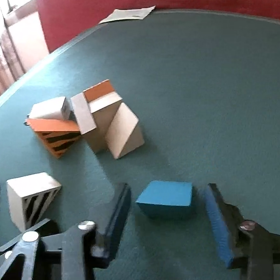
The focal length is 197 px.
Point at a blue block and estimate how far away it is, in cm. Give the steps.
Location: (167, 199)
Opposite edges: (136, 199), (194, 201)
Size in pixels = sqrt((194 - 136)^2 + (201 - 199)^2) = 58 px
True size ≈ 3.4 cm
Depth = focal length * true size / size in pixels = 197 * 3.4 / 58 = 11.5 cm
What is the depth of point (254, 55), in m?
0.247
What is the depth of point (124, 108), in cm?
15.5
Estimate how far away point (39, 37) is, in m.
1.083
